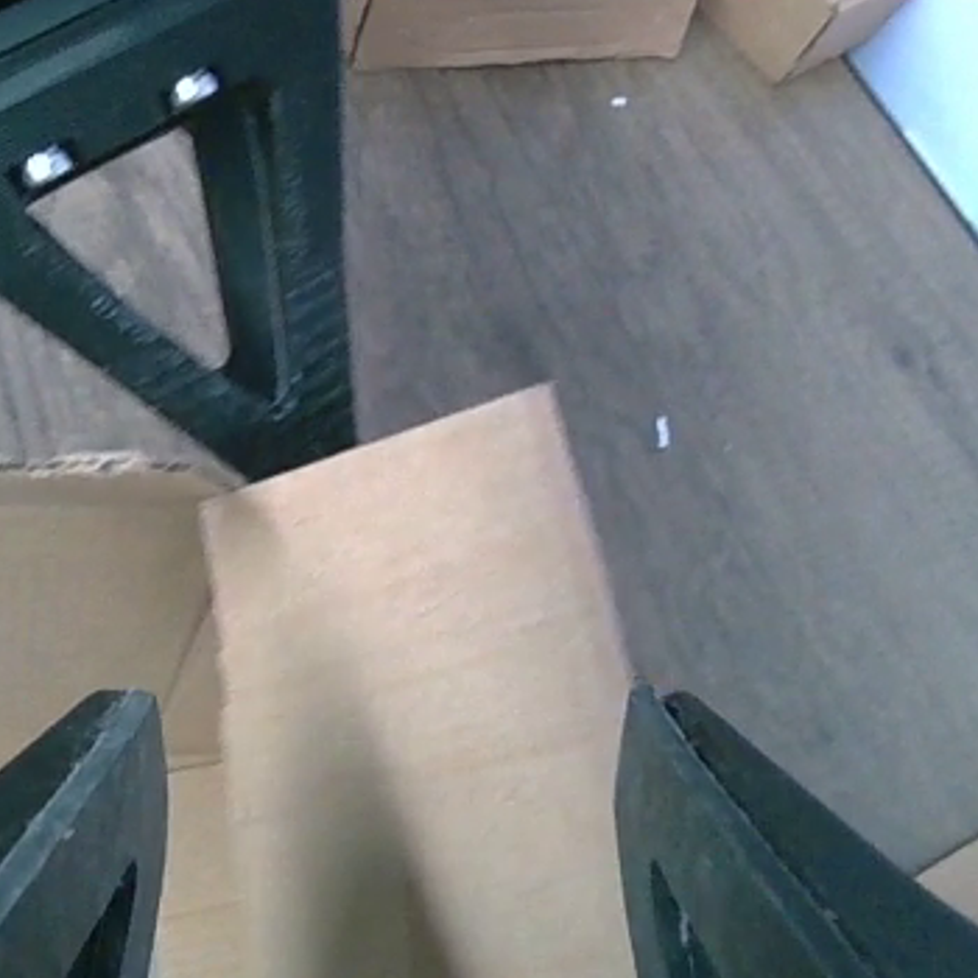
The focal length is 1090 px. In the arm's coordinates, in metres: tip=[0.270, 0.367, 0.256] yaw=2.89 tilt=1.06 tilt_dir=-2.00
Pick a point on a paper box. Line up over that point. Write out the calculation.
Paper box: pixel (370, 632)
Spot straight below the gripper: (274, 851)
Offset right in the picture: about 0.007 m
Offset up in the picture: about 0.024 m
Picture right, in the arm's axes = (cos(yaw), sin(yaw)) = (cos(2.89), sin(2.89)) = (-0.969, 0.249)
Picture up, in the arm's axes = (-sin(yaw), cos(yaw)) = (-0.249, -0.969)
Move = offset right * picture right + offset up * picture up = 0.007 * (-0.969, 0.249) + 0.024 * (-0.249, -0.969) = (-0.013, -0.022) m
New position = tip + move = (0.270, 0.367) + (-0.013, -0.022) = (0.257, 0.345) m
Distance to move = sqrt((-0.013)^2 + (-0.022)^2) = 0.026 m
Lined up before moving (within 0.02 m)? 0.026 >= 0.02, so no
